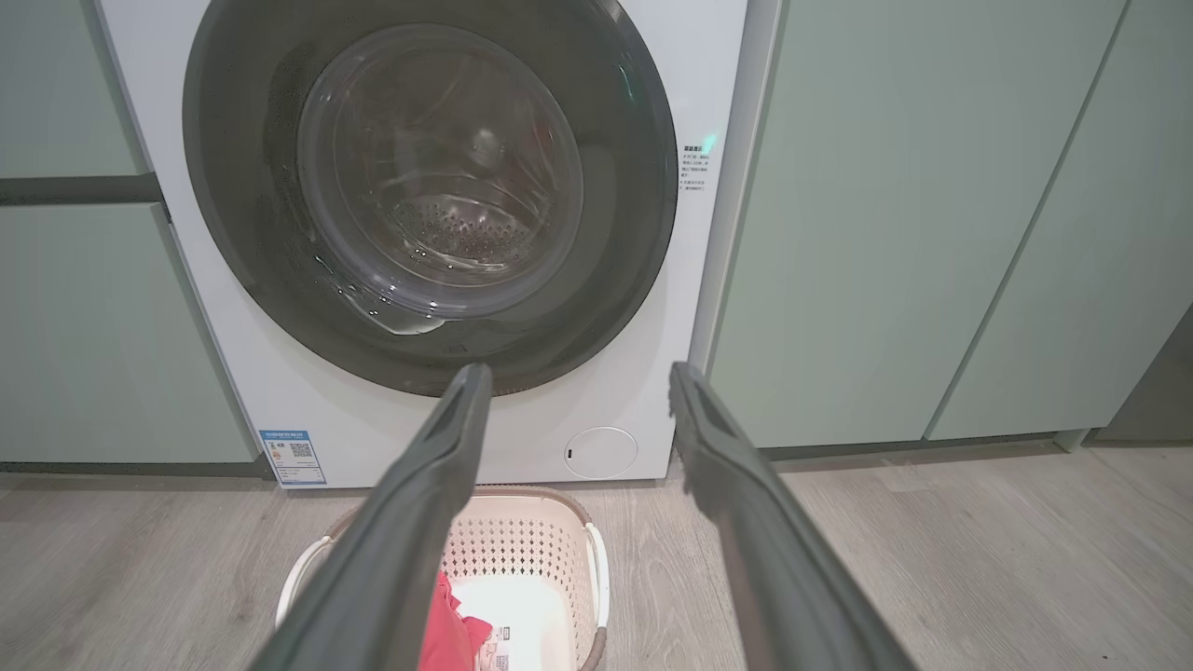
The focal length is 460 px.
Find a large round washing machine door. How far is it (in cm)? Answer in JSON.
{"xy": [430, 187], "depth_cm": 51.1}
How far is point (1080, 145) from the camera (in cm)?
54.0
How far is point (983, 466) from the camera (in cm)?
84.2
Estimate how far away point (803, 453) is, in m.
0.80
